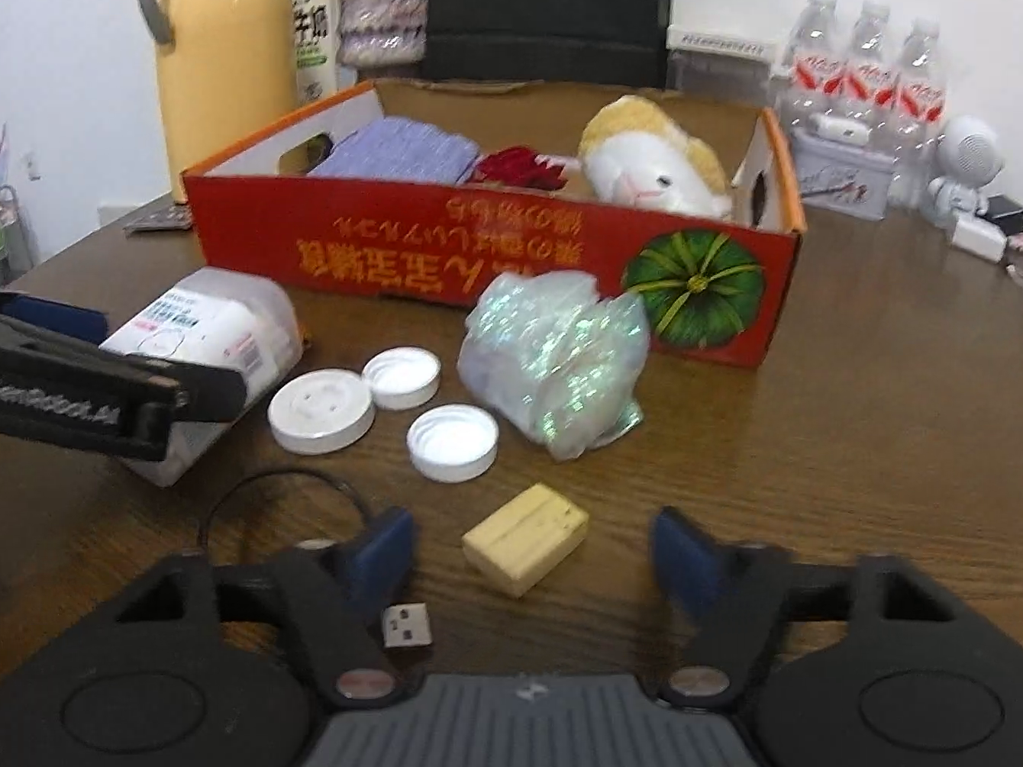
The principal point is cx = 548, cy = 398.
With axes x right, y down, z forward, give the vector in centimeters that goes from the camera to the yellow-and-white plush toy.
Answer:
(5.1, -11.3, 27.1)
